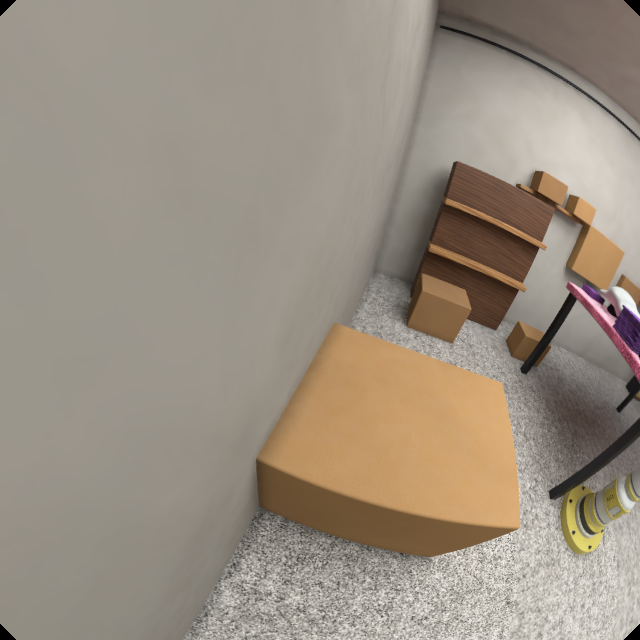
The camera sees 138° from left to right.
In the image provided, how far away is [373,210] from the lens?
882mm

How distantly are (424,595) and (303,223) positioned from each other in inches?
43.88

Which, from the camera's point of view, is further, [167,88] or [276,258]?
[276,258]

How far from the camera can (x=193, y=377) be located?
182 millimetres

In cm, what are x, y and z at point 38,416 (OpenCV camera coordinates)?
(-11.7, 4.0, 6.0)

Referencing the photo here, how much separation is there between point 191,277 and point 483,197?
2.004 m

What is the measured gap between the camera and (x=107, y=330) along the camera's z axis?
0.095m

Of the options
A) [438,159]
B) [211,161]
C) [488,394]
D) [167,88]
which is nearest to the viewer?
[167,88]

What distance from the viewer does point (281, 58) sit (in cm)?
11.9

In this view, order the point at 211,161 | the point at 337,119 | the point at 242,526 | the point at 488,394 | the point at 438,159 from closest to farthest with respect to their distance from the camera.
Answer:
the point at 211,161 < the point at 337,119 < the point at 242,526 < the point at 488,394 < the point at 438,159

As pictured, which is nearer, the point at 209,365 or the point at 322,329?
the point at 209,365

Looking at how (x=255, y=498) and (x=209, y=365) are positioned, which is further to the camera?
(x=255, y=498)

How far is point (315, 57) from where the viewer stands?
15.1 centimetres

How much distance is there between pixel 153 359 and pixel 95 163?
11.0 cm

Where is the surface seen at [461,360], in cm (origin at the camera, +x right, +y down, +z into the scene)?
(92.2, 26.4, 155.1)

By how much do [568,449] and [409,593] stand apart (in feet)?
4.468

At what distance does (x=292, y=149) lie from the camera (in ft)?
0.649

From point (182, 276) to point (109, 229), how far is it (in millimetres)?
59

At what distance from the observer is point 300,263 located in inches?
13.26

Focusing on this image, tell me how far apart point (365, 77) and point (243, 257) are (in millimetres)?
349

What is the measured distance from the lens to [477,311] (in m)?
1.938

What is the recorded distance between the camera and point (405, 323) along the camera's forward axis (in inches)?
69.92

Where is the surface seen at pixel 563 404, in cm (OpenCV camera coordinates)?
(182.1, 63.2, 132.2)
